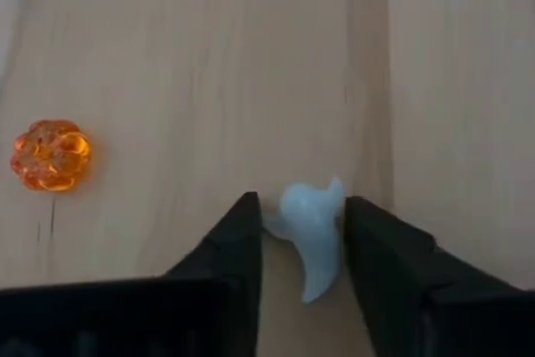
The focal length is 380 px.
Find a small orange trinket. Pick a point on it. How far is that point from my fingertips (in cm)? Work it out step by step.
Where the fingertips would meet: at (322, 216), depth ≈ 11.0 cm
Small orange trinket: at (49, 159), depth ≈ 11.4 cm
Ahead = object depth − fingertip depth = 11.4 − 11.0 = 0.4 cm
Right of the fingertips ≈ -8.2 cm
Down from the fingertips ≈ -1.6 cm
Total distance = √(ahead² + right² + down²) = √(0.4² + (-8.2)² + (-1.6)²) = 8.4 cm
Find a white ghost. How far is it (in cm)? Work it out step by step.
Pixel: (304, 224)
Edges: (293, 185), (338, 273)
Span in pixels = √((338 − 293)² + (273 − 185)²) = 99 px
Physical span ≈ 2.7 cm
Depth = focal length × physical span / span in pixels = 380 × 2.7 / 99 = 10.4 cm
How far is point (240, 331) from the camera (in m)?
0.06
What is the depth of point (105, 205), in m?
0.12
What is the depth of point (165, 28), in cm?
12.7
